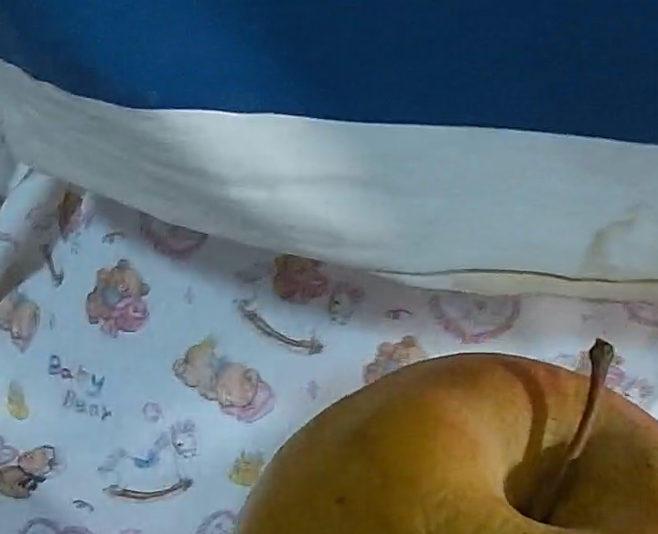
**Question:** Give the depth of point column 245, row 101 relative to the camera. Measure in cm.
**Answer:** about 12.6 centimeters

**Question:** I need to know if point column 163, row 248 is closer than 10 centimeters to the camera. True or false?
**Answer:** false

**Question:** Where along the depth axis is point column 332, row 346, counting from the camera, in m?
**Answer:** about 0.239 meters

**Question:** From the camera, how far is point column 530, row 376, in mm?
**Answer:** about 89 millimeters

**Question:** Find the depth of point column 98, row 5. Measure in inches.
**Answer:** about 4.5 inches

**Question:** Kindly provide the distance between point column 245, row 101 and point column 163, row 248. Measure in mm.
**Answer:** about 132 millimeters

